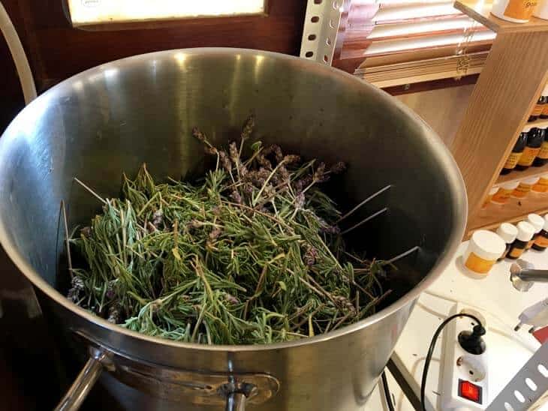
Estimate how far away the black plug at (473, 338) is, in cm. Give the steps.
Opposite edges: (476, 324), (476, 355)
Real size ≈ 4.8 cm
Size in the image = 355 − 324 = 31 px
Focal length ≈ 480 px
Distance = focal length × real size ÷ size in the image = 480 × 4.8 ÷ 31 = 74.3 cm
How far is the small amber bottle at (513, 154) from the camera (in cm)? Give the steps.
Opposite edges: (526, 133), (505, 174)
Real size ≈ 9.9 cm
Size in the image = √((526 − 505)² + (174 − 133)²) = 46 px
Distance = focal length × real size ÷ size in the image = 480 × 9.9 ÷ 46 = 103.3 cm
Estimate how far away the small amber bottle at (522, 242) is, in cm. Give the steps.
Opposite edges: (526, 221), (513, 259)
Real size ≈ 8.5 cm
Size in the image = √((526 − 513)² + (259 − 221)²) = 40 px
Distance = focal length × real size ÷ size in the image = 480 × 8.5 ÷ 40 = 102.0 cm
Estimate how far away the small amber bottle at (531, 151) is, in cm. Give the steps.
Opposite edges: (538, 128), (523, 170)
Real size ≈ 9.6 cm
Size in the image = √((538 − 523)² + (170 − 128)²) = 45 px
Distance = focal length × real size ÷ size in the image = 480 × 9.6 ÷ 45 = 102.4 cm
